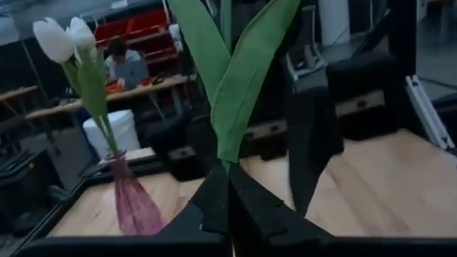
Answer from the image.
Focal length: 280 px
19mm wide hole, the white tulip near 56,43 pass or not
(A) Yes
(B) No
(B) No
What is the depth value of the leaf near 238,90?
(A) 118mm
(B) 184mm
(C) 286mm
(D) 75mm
(A) 118mm
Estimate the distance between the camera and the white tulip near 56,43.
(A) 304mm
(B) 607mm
(A) 304mm
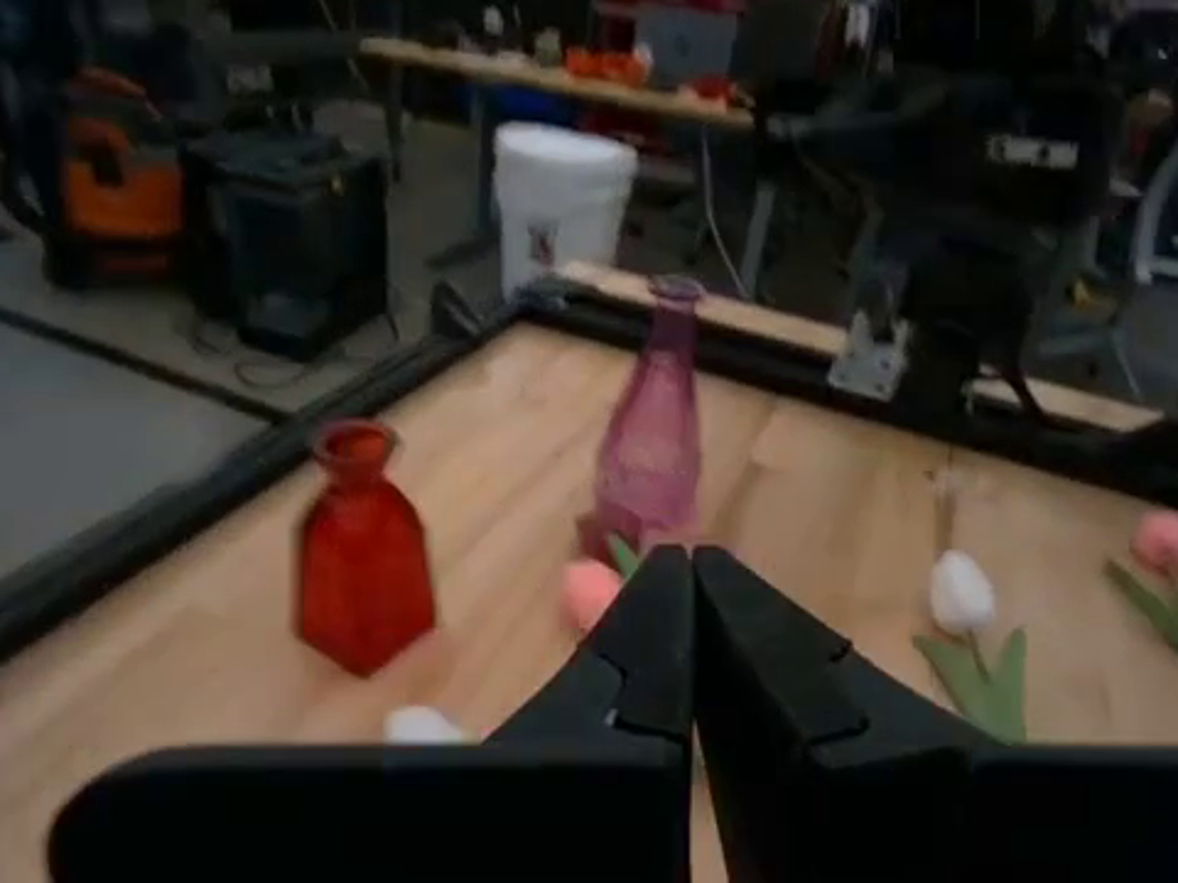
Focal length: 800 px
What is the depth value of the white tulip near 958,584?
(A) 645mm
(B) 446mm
(B) 446mm
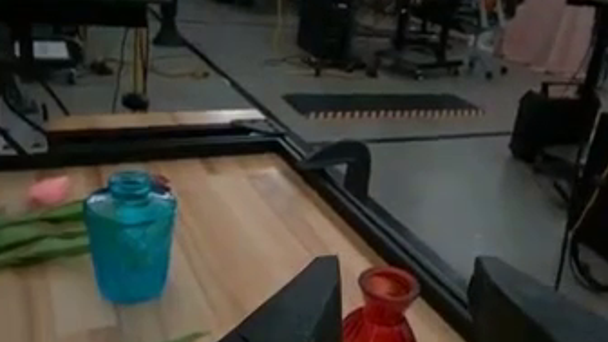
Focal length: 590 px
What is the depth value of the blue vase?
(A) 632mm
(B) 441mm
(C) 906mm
(B) 441mm
